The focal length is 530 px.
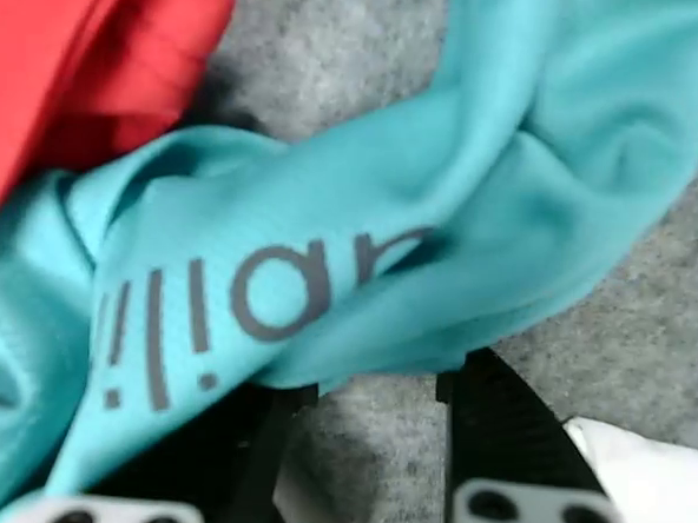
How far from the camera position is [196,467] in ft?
0.28

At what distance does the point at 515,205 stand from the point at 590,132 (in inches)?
0.76

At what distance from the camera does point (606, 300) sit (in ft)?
0.40

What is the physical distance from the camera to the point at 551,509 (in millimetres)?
75

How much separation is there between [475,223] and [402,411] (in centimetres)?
5.3

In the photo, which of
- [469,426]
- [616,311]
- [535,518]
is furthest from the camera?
[616,311]

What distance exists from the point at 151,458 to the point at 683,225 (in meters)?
0.11

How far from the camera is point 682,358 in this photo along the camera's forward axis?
0.13 m

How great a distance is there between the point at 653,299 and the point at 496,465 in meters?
0.06

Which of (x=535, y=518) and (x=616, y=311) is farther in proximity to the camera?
(x=616, y=311)

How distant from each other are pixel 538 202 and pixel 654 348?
0.179ft

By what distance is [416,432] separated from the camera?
0.425 ft

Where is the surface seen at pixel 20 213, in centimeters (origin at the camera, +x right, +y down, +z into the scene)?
(-5.6, -0.8, 9.0)

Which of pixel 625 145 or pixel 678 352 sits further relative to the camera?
pixel 678 352

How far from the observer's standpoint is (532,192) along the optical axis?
0.318 feet

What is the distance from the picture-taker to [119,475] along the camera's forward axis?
3.24 inches

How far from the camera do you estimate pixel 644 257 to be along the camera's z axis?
118 mm

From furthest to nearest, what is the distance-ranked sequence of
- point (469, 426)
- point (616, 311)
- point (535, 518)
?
point (616, 311)
point (469, 426)
point (535, 518)

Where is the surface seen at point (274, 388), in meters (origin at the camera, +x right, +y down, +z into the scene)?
(-0.015, 0.026, 0.109)

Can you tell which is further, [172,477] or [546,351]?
[546,351]

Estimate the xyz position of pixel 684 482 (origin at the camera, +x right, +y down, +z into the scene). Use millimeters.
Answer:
(85, 56, 138)

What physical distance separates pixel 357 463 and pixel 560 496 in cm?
6.4

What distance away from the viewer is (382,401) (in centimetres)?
12.7
